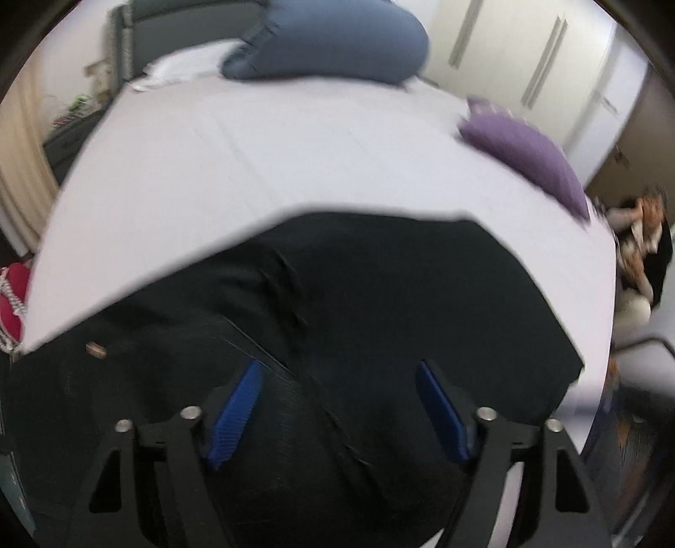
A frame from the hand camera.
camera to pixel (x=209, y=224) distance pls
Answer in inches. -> 9.0 inches.
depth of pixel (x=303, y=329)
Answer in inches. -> 6.4 inches.
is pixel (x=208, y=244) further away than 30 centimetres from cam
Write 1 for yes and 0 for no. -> 0
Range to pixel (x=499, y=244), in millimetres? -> 259 millimetres.
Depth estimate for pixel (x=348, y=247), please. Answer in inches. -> 7.9 inches.
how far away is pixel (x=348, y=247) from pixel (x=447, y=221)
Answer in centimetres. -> 13.0 centimetres.
